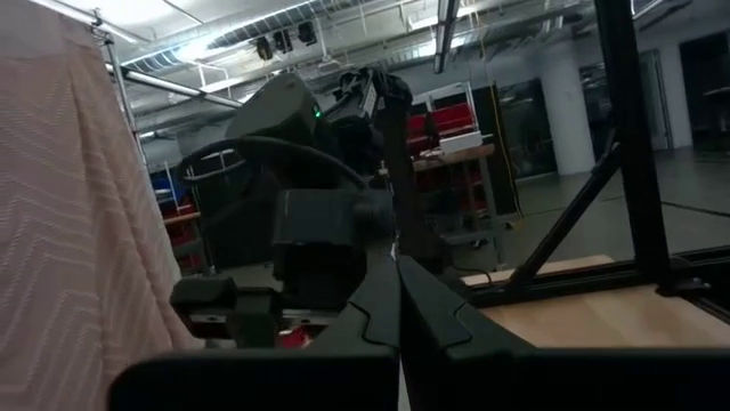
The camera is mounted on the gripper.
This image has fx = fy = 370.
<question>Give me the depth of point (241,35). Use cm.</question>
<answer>418 cm</answer>
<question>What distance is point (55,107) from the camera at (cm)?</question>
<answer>110 cm</answer>
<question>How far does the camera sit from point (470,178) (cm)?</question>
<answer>335 cm</answer>
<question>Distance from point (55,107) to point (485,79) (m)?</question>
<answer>4.98 m</answer>
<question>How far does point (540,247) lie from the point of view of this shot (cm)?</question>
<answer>63 cm</answer>
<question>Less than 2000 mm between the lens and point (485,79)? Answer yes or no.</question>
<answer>No</answer>
